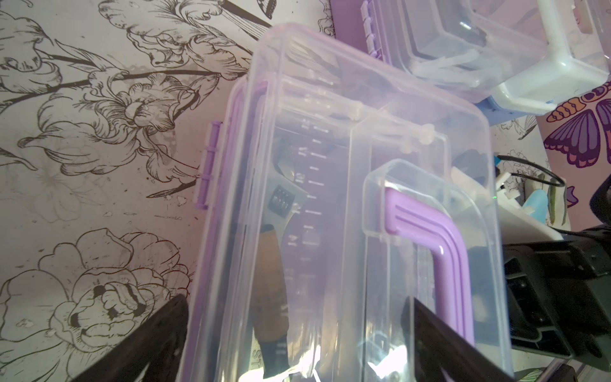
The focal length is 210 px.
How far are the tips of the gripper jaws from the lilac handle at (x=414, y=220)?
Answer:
About 7.0 cm from the lilac handle at (x=414, y=220).
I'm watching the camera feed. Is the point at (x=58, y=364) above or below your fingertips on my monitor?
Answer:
In the photo, the point at (x=58, y=364) is below the fingertips.
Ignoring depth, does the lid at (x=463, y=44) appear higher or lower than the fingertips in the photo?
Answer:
In the photo, the lid at (x=463, y=44) appears higher than the fingertips.
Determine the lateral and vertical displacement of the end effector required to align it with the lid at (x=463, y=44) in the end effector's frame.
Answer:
You'd move 13.3 cm right and 10.6 cm up.
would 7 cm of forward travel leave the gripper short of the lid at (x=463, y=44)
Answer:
yes
